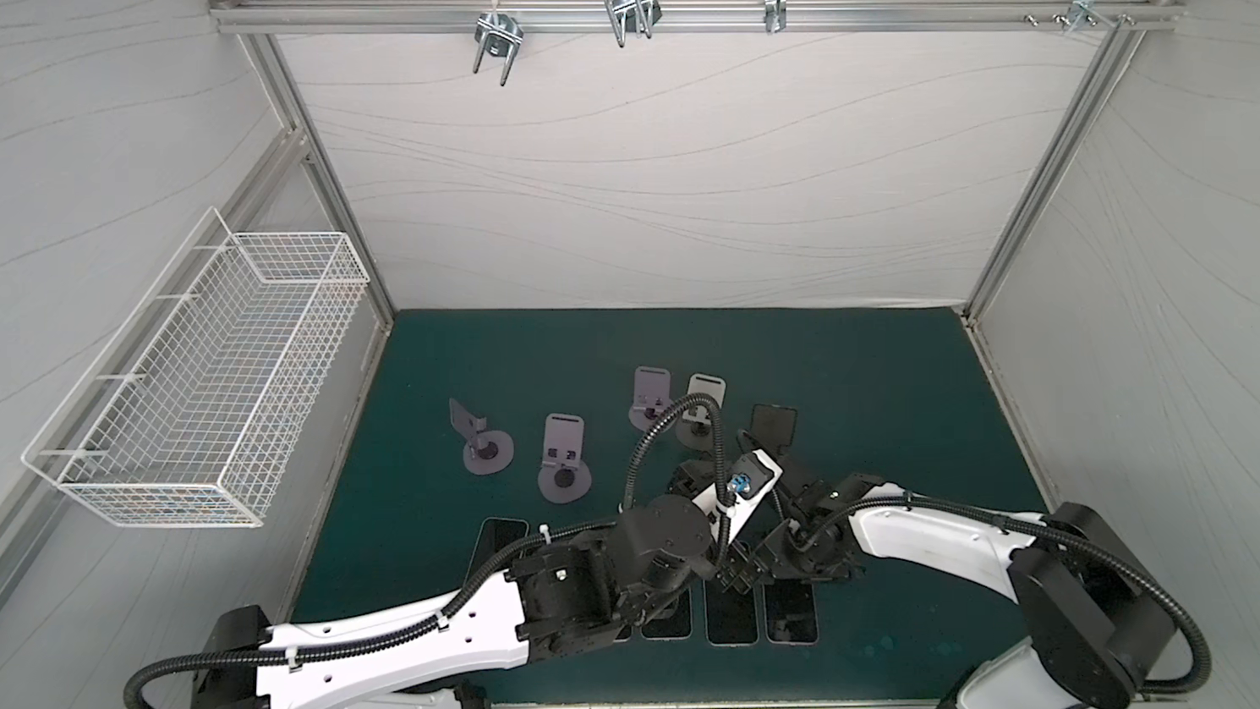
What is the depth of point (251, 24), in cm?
80.7
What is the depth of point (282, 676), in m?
0.417
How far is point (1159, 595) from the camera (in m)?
0.476
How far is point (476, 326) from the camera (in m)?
1.222
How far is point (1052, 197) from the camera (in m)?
1.048
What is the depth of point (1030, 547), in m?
0.489
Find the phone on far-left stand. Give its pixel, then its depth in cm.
(676, 625), 84.2 cm
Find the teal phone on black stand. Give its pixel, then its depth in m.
(729, 625), 0.850 m
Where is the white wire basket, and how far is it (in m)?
(205, 408), 0.698 m
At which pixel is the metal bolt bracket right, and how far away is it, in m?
(1084, 4), 0.782 m
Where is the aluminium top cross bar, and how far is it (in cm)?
(1050, 13), 81.6 cm
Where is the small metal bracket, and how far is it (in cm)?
(775, 12), 80.0 cm
